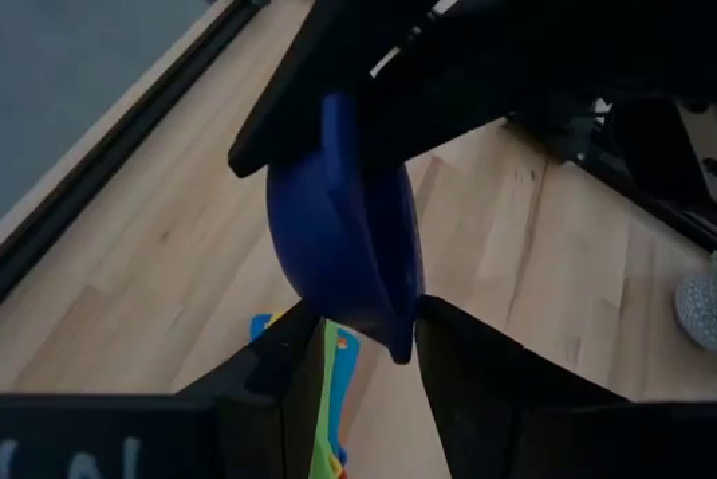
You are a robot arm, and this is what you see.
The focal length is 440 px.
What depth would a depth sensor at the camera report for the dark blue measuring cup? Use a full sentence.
The camera depth at the dark blue measuring cup is 7.0 cm.
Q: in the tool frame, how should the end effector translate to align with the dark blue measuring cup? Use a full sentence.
In the wrist camera view, aligning the jaws with the dark blue measuring cup takes a move of 0.9 cm to the left and 3.6 cm up.
